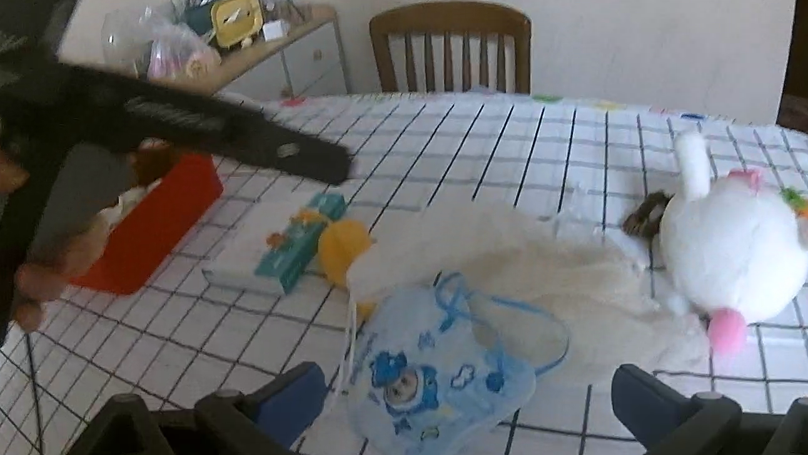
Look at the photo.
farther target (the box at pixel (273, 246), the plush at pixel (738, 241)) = The box.
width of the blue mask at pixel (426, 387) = 4 inches.
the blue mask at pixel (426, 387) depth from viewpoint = 10 inches.
